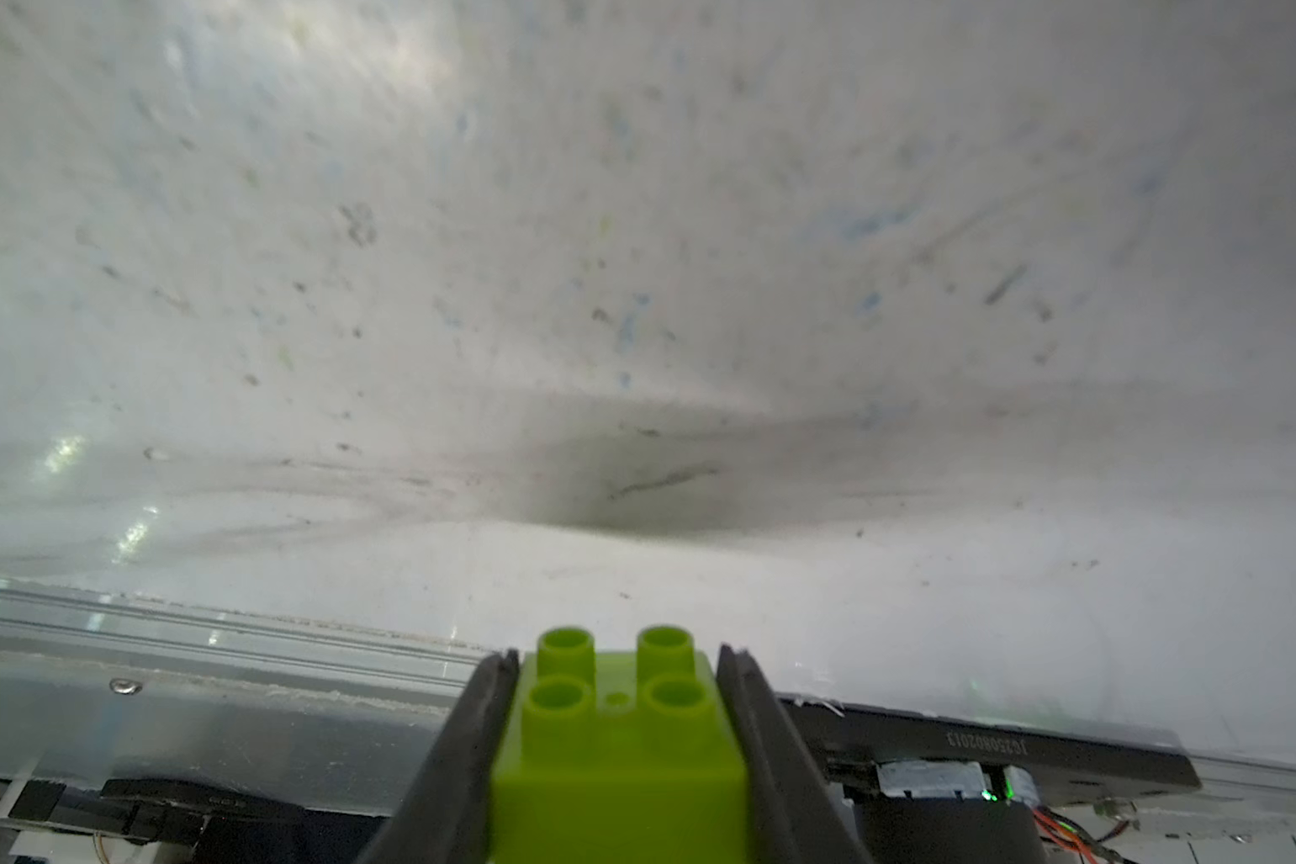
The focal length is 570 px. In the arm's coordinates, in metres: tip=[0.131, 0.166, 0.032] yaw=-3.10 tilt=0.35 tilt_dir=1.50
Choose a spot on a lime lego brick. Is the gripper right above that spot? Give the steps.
Lime lego brick: pixel (620, 760)
Where the gripper would land: (627, 549)
Error right in the image ~ 0.000 m
Error up in the image ~ 0.023 m (measured parallel to the ground, though from here the point appears below the landing spot)
Image right, in the arm's axes = (cos(yaw), sin(yaw)) = (cos(-3.10), sin(-3.10)) = (-0.999, -0.042)
Image up, in the arm's axes = (-sin(yaw), cos(yaw)) = (0.042, -0.999)
Move = error right * image right + error up * image up = 0.000 * (-0.999, -0.042) + 0.023 * (0.042, -0.999) = (0.001, -0.023) m
Goal = tip + move = (0.131, 0.166) + (0.001, -0.023) = (0.132, 0.143) m
Length of the move = sqrt(0.001**2 + (-0.023)**2) = 0.023 m
Lined up (within 0.02 m)? 0.023 >= 0.02, so no
